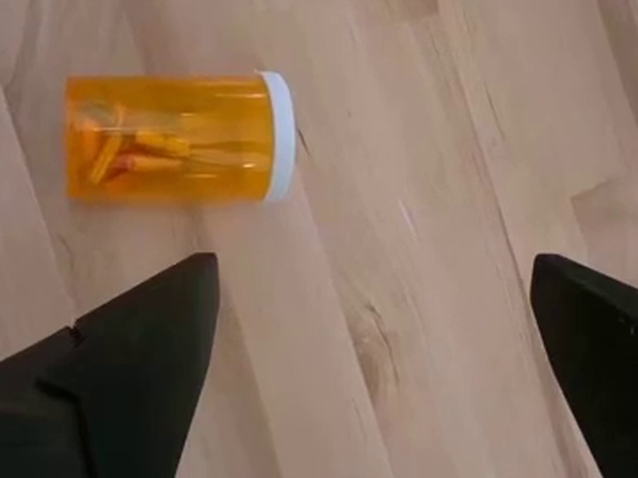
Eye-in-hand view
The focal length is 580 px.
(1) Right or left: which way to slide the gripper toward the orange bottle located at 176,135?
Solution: Left.
